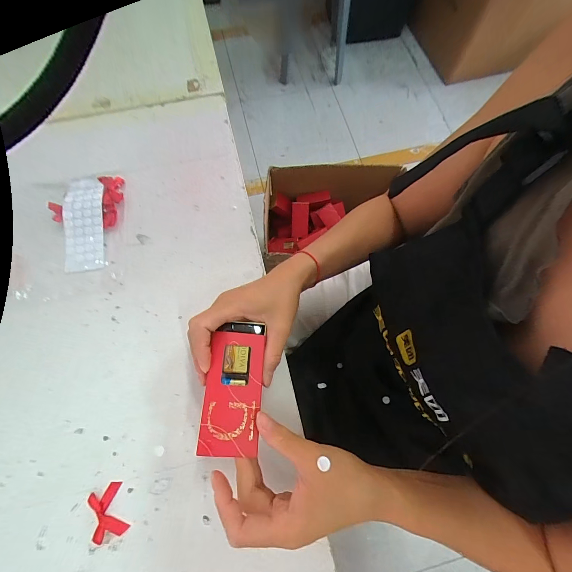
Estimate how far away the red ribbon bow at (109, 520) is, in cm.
28.4
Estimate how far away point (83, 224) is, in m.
0.370
